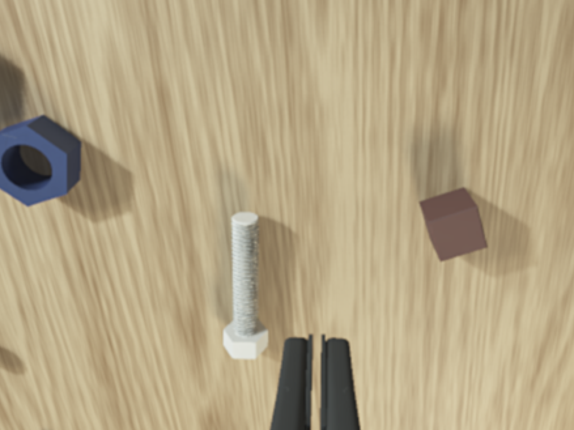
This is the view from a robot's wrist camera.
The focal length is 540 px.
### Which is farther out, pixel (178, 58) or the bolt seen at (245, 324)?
bolt seen at (245, 324)

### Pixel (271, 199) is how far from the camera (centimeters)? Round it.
20

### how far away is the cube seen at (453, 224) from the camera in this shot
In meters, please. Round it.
0.19

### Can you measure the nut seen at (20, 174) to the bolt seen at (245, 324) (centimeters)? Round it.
10

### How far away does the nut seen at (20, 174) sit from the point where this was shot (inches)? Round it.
8

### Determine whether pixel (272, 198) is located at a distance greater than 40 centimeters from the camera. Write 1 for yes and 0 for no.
0

